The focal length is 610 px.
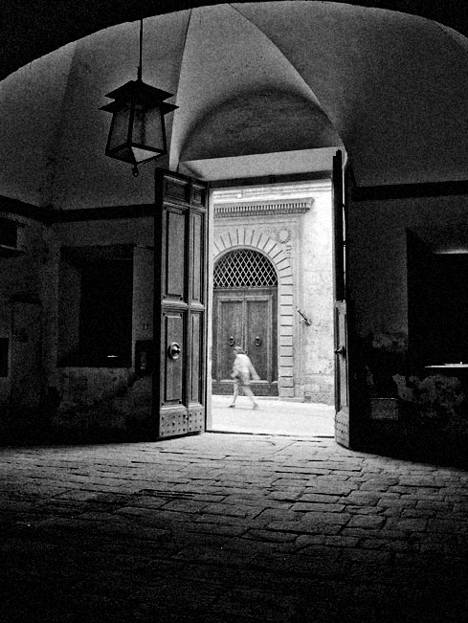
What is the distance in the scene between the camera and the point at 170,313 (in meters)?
8.38

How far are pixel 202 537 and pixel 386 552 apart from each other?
1.13m

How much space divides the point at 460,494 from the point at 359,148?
4348mm

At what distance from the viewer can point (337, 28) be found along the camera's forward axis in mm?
6803

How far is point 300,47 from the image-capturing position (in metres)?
7.30

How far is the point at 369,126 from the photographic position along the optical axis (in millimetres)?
7470

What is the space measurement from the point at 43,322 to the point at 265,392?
7.81 metres

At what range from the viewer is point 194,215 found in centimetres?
889

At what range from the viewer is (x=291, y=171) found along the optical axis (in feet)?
30.0

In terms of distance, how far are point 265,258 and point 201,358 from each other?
7913mm

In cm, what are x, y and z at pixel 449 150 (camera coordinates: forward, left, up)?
(722, -258, 193)

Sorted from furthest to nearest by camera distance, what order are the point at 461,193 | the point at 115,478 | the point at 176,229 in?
the point at 176,229
the point at 461,193
the point at 115,478

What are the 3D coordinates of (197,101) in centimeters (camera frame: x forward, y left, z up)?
(861, 52, 298)

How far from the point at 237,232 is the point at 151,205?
7.71 m

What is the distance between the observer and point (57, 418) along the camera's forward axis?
8.89 m

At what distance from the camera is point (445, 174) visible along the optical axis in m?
7.29

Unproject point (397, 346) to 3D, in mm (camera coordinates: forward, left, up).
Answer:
(7399, -1985, -430)

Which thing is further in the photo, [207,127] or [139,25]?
[207,127]

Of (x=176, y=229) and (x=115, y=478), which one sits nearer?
(x=115, y=478)

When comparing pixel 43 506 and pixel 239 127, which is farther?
pixel 239 127

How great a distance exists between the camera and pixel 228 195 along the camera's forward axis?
16357 mm

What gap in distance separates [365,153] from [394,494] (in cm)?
429

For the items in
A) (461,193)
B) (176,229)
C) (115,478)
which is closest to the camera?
(115,478)
